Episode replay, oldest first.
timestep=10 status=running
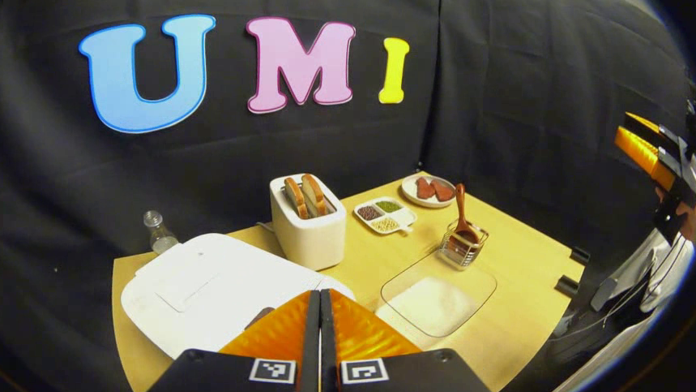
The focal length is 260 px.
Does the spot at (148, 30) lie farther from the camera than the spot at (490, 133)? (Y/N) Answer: N
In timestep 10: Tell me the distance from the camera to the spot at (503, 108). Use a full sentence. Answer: Looking through the camera, the spot at (503, 108) is about 1012 mm away.
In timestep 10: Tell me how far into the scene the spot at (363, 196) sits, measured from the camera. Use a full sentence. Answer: From the lens, the spot at (363, 196) is about 887 mm away.
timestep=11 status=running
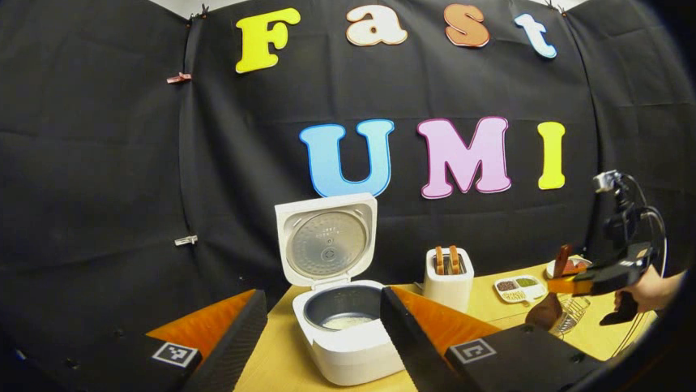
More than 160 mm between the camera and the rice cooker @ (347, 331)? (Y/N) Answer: Y
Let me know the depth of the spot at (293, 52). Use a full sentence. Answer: The spot at (293, 52) lies at roughly 849 mm from the camera.
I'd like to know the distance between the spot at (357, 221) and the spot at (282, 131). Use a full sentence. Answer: The real-world distance between the spot at (357, 221) and the spot at (282, 131) is approximately 516 mm.
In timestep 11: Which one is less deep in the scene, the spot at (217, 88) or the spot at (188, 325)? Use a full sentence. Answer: Comparing the spot at (217, 88) and the spot at (188, 325), the smaller distance from the camera belongs to the spot at (188, 325).
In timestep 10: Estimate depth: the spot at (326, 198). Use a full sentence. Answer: Along the camera's viewing axis, the spot at (326, 198) is 562 mm out.
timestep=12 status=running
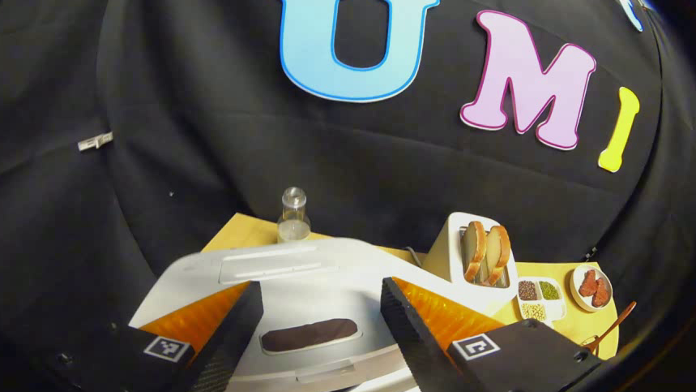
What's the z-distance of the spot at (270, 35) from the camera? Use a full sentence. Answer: In this image, the depth of the spot at (270, 35) is roughly 417 mm.
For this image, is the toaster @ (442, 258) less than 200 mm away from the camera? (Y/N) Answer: N
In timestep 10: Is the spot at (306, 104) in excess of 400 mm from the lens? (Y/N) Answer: Y
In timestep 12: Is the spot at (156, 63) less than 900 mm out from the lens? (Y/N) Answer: Y
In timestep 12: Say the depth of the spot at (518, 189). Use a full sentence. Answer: From the lens, the spot at (518, 189) is about 567 mm away.
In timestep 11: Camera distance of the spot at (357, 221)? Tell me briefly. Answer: The scene depth at the spot at (357, 221) is 596 mm.
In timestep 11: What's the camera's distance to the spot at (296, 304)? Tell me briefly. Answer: The spot at (296, 304) sits 543 mm from the camera.
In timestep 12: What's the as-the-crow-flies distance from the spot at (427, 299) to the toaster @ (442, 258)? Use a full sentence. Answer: A string stretched from the spot at (427, 299) to the toaster @ (442, 258) would measure 302 mm.
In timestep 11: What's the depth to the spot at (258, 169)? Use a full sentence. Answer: The image puts the spot at (258, 169) at a depth of 909 mm.
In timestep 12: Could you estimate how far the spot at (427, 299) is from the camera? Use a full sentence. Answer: From the lens, the spot at (427, 299) is about 127 mm away.
